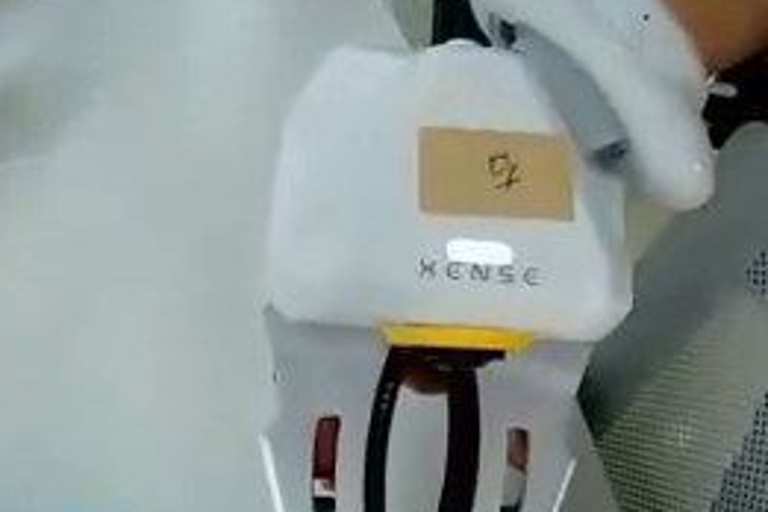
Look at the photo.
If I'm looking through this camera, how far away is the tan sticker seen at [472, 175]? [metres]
0.095 metres
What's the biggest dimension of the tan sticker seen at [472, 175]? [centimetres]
2.4 centimetres
